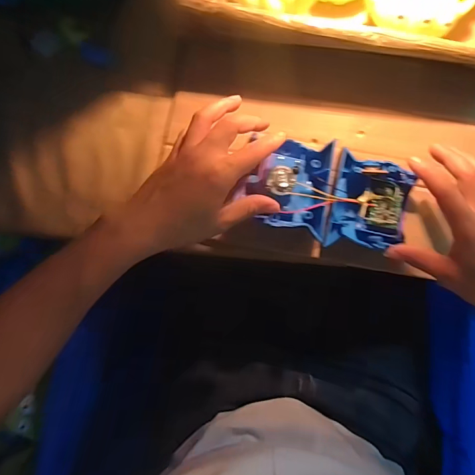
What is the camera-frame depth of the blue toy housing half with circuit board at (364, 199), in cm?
35.3
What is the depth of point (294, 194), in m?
0.33
